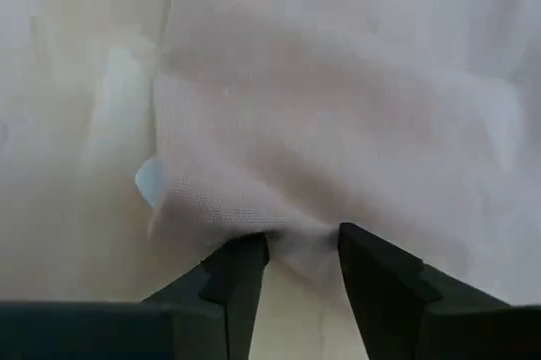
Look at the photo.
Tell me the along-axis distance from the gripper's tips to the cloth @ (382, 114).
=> 32mm
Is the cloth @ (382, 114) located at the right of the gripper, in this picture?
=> yes
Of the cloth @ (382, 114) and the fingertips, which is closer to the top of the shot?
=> the cloth @ (382, 114)
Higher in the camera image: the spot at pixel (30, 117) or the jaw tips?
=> the spot at pixel (30, 117)
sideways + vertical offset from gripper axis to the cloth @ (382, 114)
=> right: 33mm, up: 37mm
